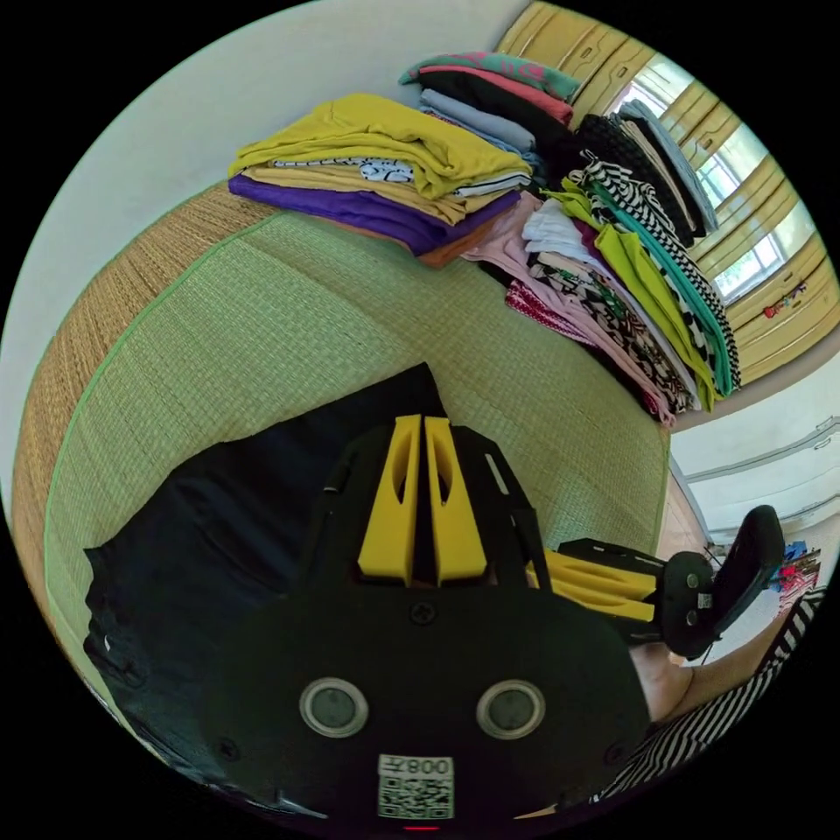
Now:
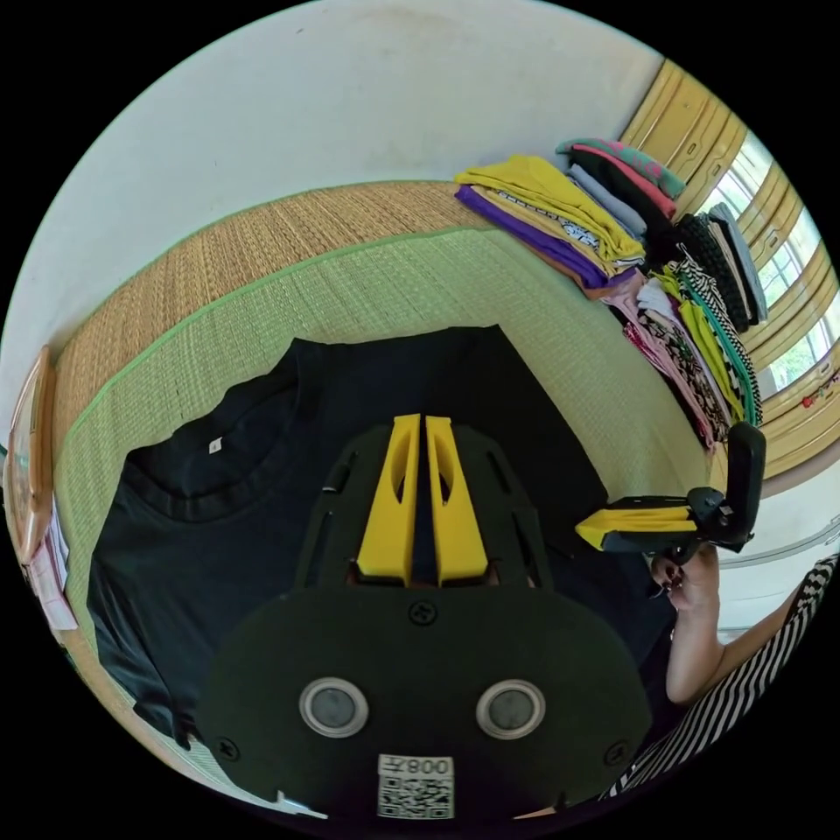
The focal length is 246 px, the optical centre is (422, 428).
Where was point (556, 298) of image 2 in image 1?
[361, 296]
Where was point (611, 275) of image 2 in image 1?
[456, 218]
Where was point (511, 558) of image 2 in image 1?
on the gripper
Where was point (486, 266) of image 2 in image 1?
[235, 301]
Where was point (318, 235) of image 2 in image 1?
[80, 366]
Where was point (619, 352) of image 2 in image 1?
[497, 343]
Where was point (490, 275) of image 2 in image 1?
[237, 317]
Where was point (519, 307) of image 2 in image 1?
[276, 360]
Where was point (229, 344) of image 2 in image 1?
out of view
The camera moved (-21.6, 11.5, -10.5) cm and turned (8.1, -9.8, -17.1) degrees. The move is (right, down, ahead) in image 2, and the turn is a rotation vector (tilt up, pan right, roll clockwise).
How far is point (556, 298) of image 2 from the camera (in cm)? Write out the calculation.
In image 1: (361, 296)
Lens distortion: too large to triangulate
Estimated depth ≈ 35.3 cm
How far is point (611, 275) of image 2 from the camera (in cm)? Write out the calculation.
In image 1: (456, 218)
Lens distortion: too large to triangulate
Estimated depth ≈ 31.4 cm
